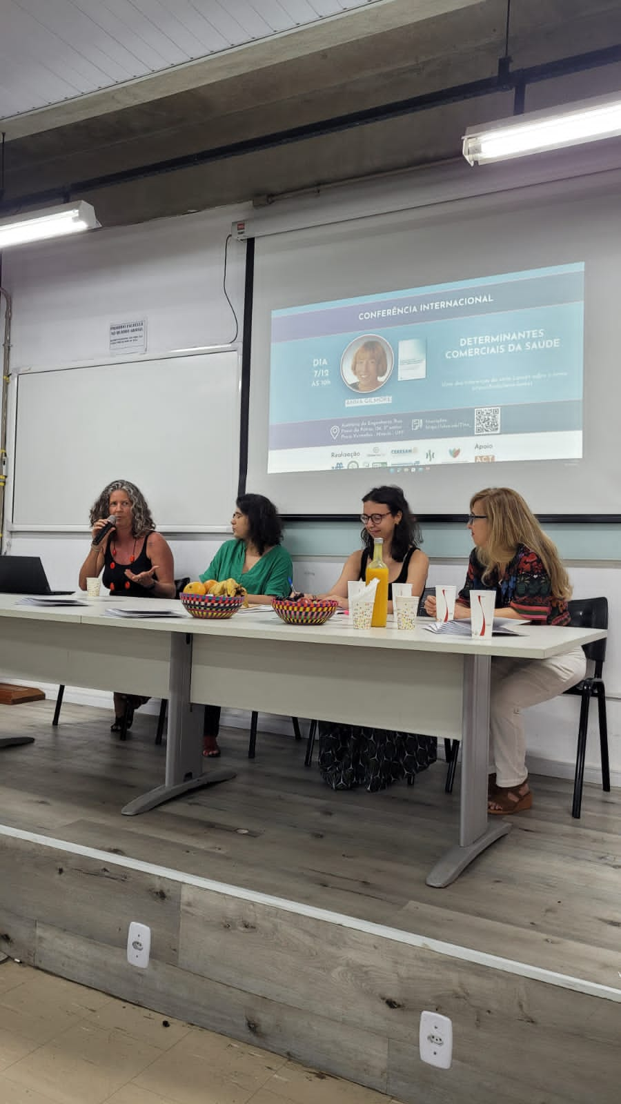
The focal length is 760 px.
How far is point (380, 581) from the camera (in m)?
2.010
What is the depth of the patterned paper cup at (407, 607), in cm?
193.2
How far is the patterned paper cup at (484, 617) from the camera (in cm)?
179.7
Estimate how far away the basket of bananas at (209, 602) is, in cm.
209.0
